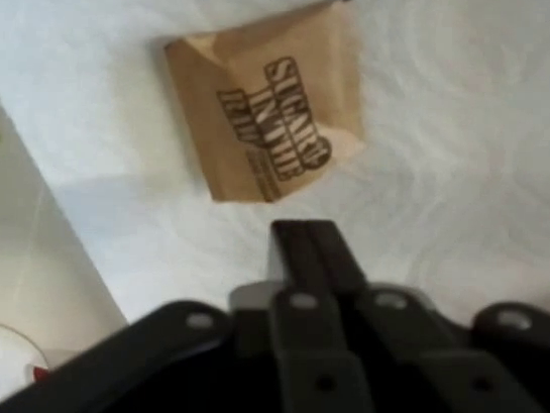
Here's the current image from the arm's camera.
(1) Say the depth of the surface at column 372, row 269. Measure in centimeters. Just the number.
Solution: 25.9
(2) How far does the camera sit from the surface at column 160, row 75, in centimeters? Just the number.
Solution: 18.6
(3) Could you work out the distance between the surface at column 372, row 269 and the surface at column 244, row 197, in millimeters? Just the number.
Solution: 70
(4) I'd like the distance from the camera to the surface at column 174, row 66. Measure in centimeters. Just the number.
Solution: 18.1
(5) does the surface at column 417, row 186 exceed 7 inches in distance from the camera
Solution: Yes
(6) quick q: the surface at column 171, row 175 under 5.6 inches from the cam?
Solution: No
